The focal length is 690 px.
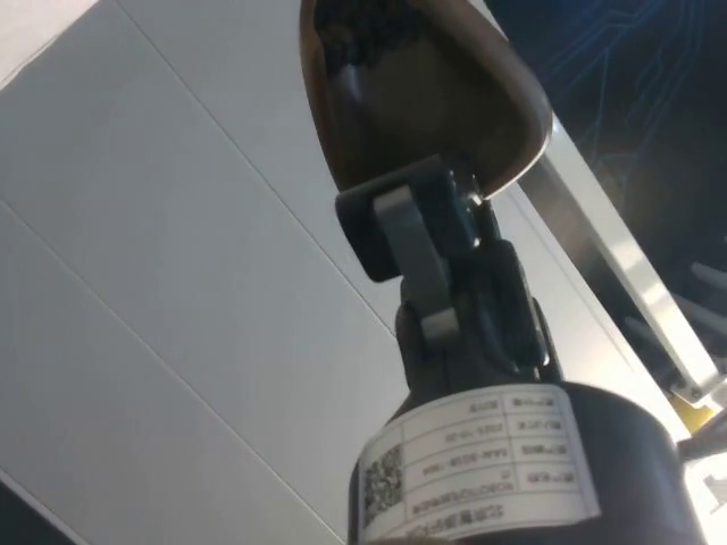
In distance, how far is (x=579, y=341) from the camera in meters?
1.563

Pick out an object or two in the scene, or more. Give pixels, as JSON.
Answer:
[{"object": "cup", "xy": [422, 102]}]

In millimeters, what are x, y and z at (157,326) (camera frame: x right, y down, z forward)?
(-427, 86, 1422)

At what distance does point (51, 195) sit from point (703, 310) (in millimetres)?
2048

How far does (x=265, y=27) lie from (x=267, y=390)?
73.9 centimetres

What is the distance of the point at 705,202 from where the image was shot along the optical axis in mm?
2547

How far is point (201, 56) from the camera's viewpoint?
129.1 cm

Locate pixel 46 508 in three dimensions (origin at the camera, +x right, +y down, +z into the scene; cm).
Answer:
(-67.6, 47.3, 147.5)

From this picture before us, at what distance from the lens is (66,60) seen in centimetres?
124.0

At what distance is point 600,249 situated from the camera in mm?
1983

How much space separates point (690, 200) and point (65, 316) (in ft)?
7.043

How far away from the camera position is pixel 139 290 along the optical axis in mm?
1396

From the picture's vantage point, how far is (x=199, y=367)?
1.461 metres

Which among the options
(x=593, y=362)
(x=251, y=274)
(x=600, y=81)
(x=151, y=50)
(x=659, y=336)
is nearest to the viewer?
(x=151, y=50)

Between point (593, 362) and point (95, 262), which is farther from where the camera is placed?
point (593, 362)

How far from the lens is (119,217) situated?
4.426 feet

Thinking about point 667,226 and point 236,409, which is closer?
point 236,409

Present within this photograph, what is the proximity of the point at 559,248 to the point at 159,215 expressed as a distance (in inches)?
32.89
